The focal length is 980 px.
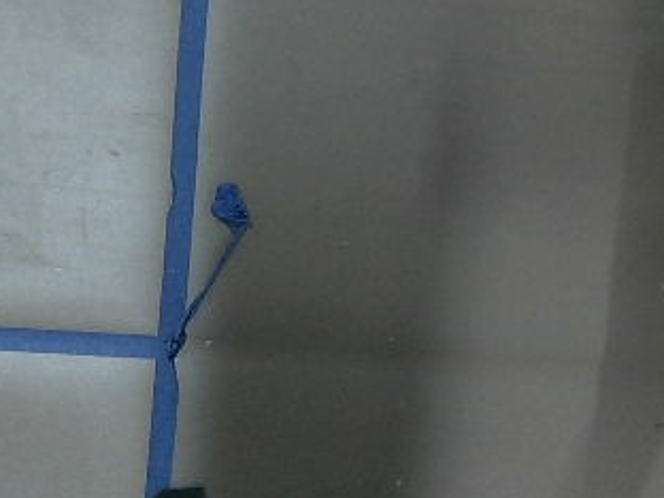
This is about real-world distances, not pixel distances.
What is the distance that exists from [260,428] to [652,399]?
16.9 centimetres

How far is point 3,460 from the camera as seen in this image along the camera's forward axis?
0.428 metres

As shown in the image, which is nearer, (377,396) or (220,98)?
(220,98)

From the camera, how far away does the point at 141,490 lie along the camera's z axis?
0.433 meters

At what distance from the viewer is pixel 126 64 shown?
1.264 feet

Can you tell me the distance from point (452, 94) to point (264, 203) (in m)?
0.087

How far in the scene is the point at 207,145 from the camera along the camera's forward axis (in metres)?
0.394

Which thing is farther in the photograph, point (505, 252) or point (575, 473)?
point (575, 473)

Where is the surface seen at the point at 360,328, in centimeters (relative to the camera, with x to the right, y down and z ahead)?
(1.2, 3.3, 41.6)

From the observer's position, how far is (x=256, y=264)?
1.337ft

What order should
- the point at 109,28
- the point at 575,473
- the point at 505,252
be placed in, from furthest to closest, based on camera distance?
1. the point at 575,473
2. the point at 505,252
3. the point at 109,28

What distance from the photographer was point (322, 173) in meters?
0.398

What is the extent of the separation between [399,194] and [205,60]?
0.306 ft

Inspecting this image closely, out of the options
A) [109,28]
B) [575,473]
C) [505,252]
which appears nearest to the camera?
[109,28]

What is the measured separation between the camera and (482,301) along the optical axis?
413 mm

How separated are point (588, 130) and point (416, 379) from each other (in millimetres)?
127

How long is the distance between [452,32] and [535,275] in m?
0.108

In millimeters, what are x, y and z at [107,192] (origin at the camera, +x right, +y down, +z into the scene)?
(-87, -23, 399)

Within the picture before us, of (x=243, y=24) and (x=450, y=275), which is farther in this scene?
(x=450, y=275)

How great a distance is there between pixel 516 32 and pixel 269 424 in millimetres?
192

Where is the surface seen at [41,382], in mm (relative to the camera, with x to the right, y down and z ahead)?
(-116, 52, 419)

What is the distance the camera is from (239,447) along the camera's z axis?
0.429 m

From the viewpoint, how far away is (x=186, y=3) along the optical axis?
379 mm
